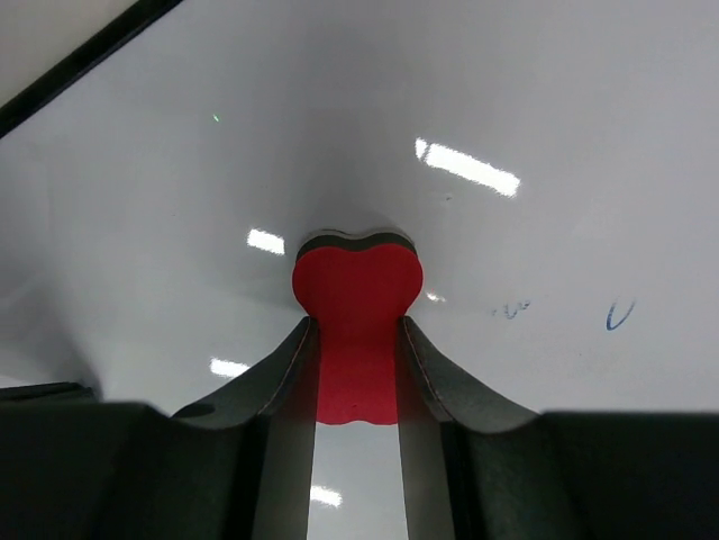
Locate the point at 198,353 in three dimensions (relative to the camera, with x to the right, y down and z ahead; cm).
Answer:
(-6.2, 3.0, 16.7)

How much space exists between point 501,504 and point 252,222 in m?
0.12

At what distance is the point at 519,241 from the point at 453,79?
0.190ft

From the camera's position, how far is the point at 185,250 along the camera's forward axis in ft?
0.49

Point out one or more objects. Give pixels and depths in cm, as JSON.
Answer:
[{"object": "eraser", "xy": [357, 282], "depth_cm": 12.5}, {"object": "whiteboard", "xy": [506, 79], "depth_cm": 12.7}]

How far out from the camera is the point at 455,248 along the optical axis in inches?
5.93

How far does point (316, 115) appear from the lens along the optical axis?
0.13 m

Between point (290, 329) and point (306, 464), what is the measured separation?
6.8 centimetres

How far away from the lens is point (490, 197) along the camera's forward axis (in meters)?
0.14

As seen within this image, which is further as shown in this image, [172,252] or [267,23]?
[172,252]

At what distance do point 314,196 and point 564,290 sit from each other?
0.316 feet

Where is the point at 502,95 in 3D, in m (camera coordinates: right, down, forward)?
(0.042, -0.054, 0.129)

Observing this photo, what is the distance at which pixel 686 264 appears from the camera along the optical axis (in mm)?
155

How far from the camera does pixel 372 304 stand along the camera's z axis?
0.13m

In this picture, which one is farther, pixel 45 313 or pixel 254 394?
pixel 45 313

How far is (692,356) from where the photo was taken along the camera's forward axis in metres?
0.17

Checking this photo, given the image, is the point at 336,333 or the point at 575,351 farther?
the point at 575,351

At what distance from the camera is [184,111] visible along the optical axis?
5.08 inches
